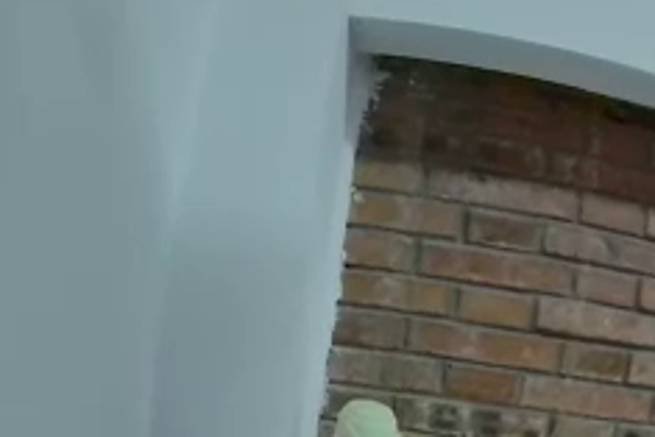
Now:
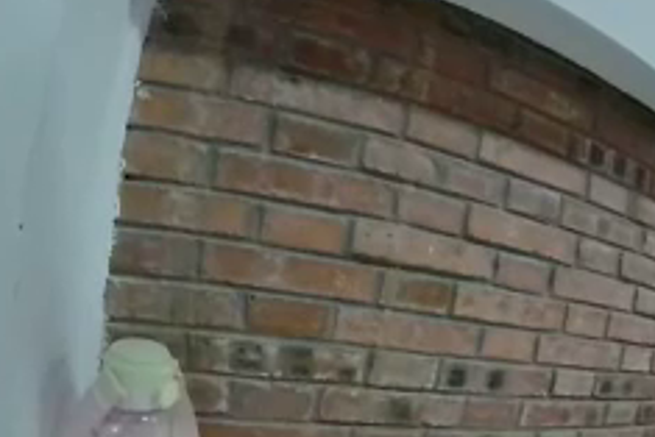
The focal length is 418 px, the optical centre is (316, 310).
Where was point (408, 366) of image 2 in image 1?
[586, 430]
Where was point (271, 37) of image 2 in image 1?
[460, 143]
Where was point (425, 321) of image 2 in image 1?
[602, 388]
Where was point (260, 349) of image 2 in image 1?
[455, 411]
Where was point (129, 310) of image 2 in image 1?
[347, 375]
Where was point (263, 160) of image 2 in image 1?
[459, 249]
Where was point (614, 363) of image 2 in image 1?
out of view
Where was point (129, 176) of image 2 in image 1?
[349, 266]
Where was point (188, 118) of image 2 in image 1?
[395, 216]
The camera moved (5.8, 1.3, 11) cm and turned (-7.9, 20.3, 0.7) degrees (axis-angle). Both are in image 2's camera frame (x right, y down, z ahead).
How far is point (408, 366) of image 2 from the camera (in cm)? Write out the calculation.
Same point in image 1: (586, 430)
Lens distortion: too large to triangulate
Estimated depth ~ 60.7 cm
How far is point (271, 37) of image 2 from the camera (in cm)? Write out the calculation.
Same point in image 1: (460, 143)
Lens distortion: too large to triangulate
Estimated depth ~ 48.2 cm
